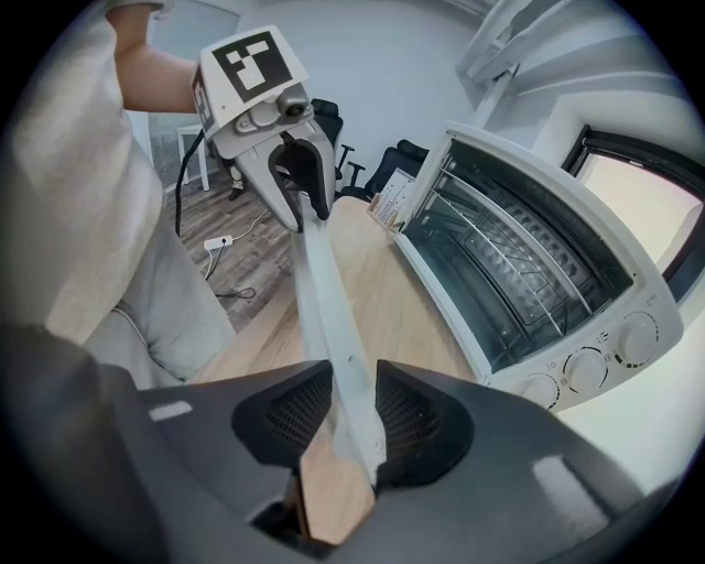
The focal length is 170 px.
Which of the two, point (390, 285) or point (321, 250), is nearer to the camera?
point (321, 250)

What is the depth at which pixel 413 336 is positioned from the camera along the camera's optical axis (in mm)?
228

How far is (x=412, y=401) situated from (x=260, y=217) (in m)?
1.810

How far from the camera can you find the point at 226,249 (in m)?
1.094

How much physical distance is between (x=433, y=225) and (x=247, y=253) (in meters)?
1.272

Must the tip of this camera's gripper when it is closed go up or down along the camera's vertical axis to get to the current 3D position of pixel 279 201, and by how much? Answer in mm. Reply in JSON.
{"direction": "up", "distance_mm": 131}

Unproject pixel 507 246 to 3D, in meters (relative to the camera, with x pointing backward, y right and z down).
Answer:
(-0.335, 0.388, -0.087)

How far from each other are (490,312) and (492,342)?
0.153 m

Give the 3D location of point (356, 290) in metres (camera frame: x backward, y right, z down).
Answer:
(-0.252, 0.001, 0.015)

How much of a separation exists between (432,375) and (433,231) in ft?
1.263

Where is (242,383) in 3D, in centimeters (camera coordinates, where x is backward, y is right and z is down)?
(-5.3, -4.5, 4.2)

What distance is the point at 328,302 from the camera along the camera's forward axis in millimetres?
134

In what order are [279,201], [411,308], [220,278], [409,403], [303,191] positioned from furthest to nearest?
[220,278] > [411,308] > [303,191] > [279,201] > [409,403]

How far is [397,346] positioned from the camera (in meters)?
0.210

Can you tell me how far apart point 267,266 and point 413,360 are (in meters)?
1.188

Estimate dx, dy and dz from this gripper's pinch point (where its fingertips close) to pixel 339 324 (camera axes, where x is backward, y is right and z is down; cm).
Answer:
(-2.0, -0.5, -1.9)

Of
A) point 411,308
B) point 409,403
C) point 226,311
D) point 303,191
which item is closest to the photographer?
point 409,403

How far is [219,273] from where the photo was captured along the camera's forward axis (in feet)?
3.135

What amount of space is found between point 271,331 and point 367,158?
2.099m

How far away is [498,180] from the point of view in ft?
0.923

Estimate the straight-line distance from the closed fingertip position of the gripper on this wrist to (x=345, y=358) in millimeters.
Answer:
7

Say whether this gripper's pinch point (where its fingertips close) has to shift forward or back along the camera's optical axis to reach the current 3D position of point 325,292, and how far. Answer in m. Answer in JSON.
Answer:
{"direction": "forward", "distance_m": 0.031}

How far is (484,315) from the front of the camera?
0.860 feet

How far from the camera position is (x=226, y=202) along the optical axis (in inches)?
56.85

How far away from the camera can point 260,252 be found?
118.2 cm

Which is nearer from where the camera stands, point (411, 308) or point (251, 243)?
point (411, 308)

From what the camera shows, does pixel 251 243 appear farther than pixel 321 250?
Yes
